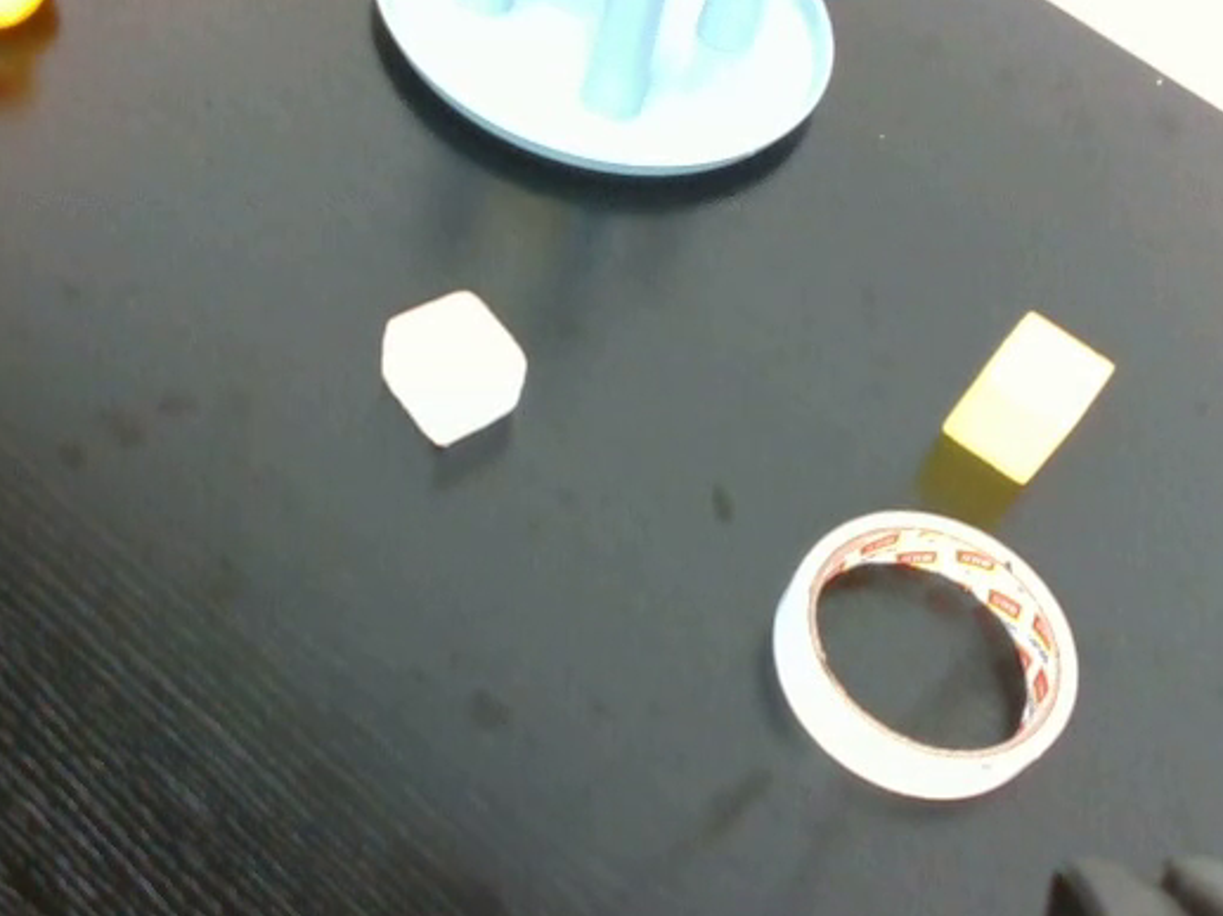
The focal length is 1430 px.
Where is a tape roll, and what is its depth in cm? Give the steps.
Location: (919, 540)
Edges: (815, 547), (1031, 763)
Apparent span = sqrt((1031 - 815)^2 + (763 - 547)^2) = 305 px
Physical span: about 9.3 cm
Distance from the camera = focal length * physical span / apparent span = 1430 * 9.3 / 305 = 43.6 cm
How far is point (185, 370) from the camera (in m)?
0.466
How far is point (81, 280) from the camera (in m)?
0.476
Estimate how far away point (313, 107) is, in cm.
53.8
